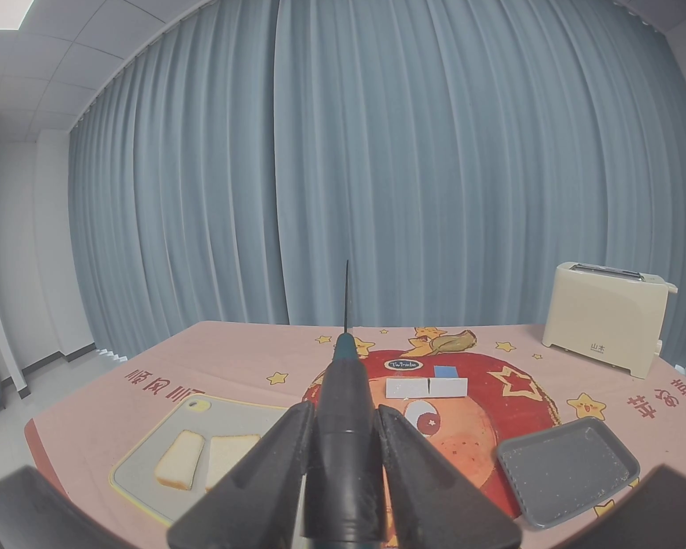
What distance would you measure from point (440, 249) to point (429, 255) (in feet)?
0.176

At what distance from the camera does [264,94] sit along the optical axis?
955mm

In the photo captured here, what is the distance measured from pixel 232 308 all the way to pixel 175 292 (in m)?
0.501

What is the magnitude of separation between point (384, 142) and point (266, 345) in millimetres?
920

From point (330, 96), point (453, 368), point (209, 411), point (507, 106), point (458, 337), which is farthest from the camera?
point (330, 96)

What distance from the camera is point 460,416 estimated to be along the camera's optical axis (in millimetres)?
241

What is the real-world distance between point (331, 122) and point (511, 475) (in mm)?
1219

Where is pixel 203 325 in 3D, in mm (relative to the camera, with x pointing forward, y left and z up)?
(637, 431, -153)

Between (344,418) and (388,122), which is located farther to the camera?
(388,122)

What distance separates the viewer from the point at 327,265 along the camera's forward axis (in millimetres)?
1045

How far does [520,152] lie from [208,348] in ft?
4.333

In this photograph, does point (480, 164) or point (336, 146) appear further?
point (336, 146)

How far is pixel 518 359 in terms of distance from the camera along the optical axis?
13.14 inches

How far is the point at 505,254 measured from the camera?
856 millimetres

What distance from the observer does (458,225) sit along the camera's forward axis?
897 mm

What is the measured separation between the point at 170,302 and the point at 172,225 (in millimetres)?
534

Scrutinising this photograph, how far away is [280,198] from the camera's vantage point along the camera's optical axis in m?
1.012

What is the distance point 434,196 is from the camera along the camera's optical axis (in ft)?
2.958

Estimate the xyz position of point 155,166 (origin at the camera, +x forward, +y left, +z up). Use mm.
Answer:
(1210, 1254, 741)

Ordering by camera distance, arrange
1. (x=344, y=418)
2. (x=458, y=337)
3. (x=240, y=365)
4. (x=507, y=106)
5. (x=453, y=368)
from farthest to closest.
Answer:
(x=507, y=106), (x=458, y=337), (x=240, y=365), (x=453, y=368), (x=344, y=418)

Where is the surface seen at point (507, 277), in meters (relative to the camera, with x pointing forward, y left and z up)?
(0.863, -0.711, -0.004)

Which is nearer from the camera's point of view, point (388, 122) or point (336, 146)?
point (388, 122)

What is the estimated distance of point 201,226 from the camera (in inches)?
48.44
